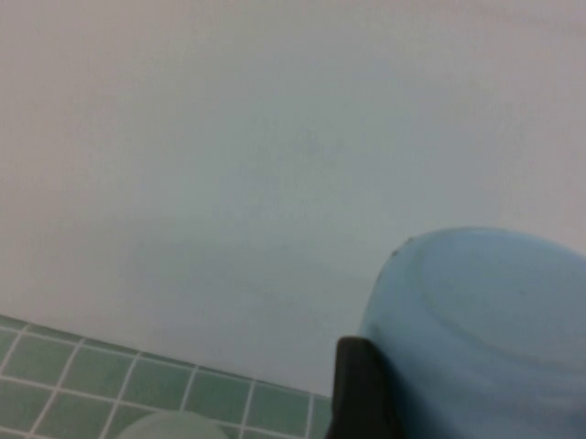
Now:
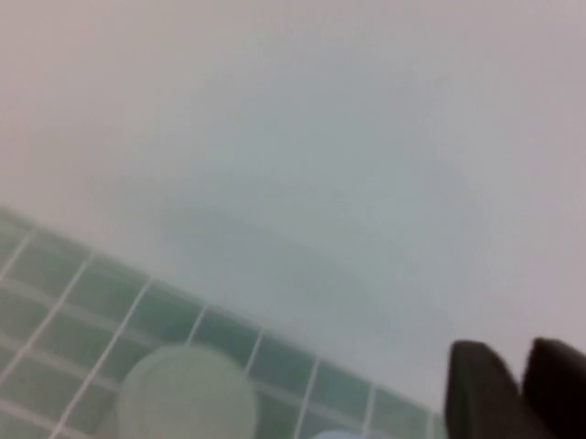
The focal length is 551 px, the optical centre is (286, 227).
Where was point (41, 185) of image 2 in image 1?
[24, 279]
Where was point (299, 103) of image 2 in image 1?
[229, 164]
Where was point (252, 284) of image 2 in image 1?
[232, 333]
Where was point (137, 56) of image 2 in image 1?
[81, 150]
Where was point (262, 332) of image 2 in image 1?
[253, 377]
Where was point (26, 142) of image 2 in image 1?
[2, 243]
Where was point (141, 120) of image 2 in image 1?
[98, 204]
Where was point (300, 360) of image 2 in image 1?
[294, 397]
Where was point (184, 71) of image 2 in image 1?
[124, 155]
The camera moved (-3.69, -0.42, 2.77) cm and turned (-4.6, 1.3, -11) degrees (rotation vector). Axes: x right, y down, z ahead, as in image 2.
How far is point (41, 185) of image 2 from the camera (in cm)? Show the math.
Same point in image 1: (24, 279)
Lens distortion: small
With the camera's turn undone = (24, 279) rotated by (4.6, -1.3, 11) degrees = (8, 183)
Parallax in x = 8 - 41 = -33 px
Pixels from centre = 8 - 286 = -278 px
Depth = (focal length × move right - pixels from centre × move ahead) / parallax = (551 × (-3.69) - (-278) × 2.77) / (-33) = (-2033.19 - (-770.06)) / (-33) = -1263.13 / (-33) = 38.3 cm
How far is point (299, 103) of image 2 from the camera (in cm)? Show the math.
Same point in image 1: (229, 164)
Lens distortion: small
With the camera's turn undone = (229, 164) rotated by (4.6, -1.3, 11) degrees = (233, 108)
Parallax in x = 233 - 299 = -66 px
Pixels from centre = 233 - 286 = -53 px
Depth = (focal length × move right - pixels from centre × move ahead) / parallax = (551 × (-3.69) - (-53) × 2.77) / (-66) = (-2033.19 - (-146.81)) / (-66) = -1886.38 / (-66) = 28.6 cm
